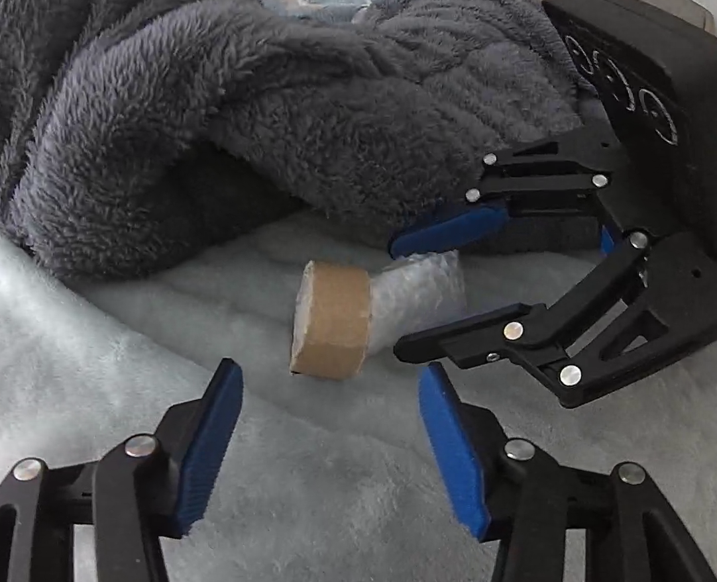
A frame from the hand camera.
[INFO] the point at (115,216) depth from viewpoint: 13.1cm
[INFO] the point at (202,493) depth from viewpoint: 7.4cm
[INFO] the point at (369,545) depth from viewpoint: 10.8cm
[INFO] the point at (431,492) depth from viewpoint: 12.6cm
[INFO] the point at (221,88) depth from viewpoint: 12.0cm
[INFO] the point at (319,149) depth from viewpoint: 15.0cm
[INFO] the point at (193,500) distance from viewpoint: 6.9cm
